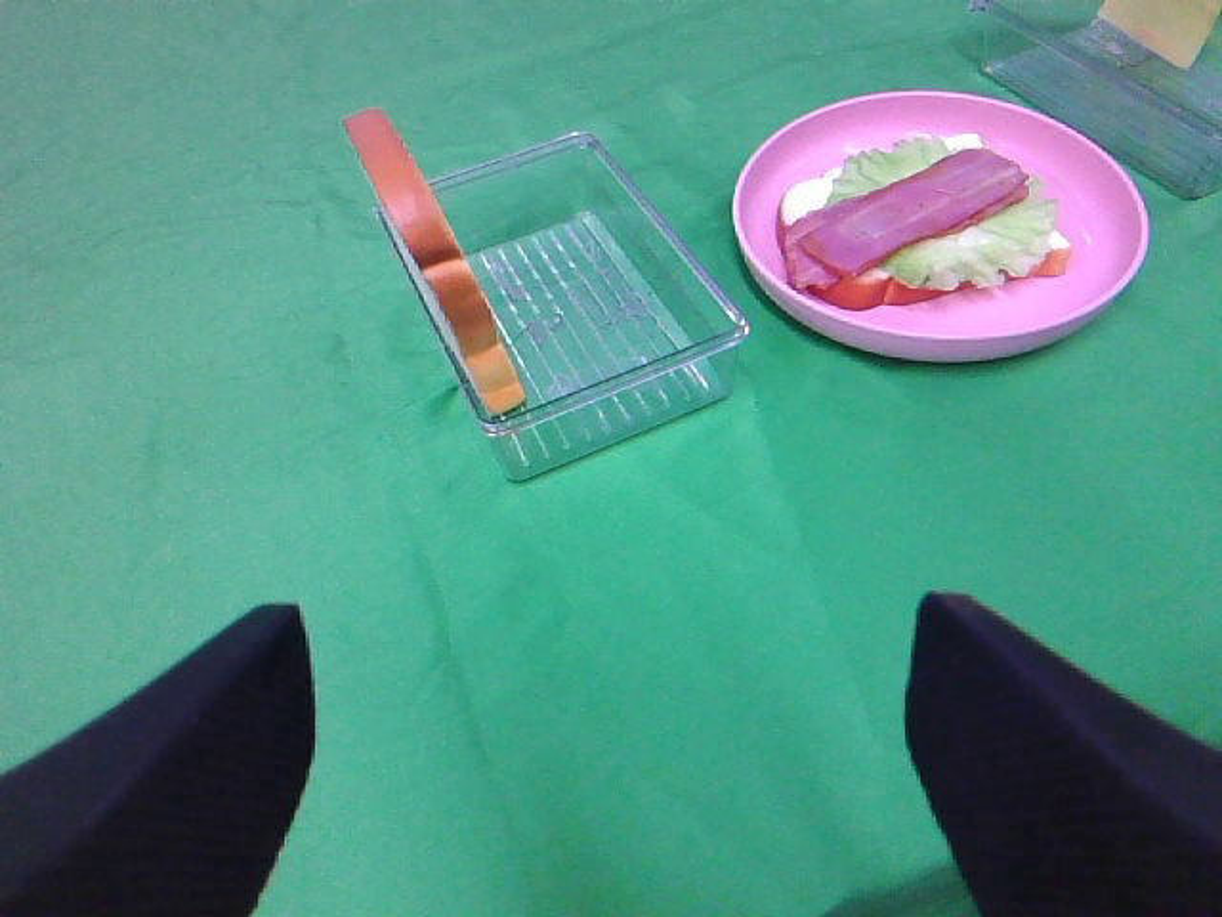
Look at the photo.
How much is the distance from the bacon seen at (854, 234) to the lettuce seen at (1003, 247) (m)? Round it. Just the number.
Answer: 0.08
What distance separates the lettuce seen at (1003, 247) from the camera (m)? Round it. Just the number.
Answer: 0.49
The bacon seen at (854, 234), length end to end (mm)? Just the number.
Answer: 132
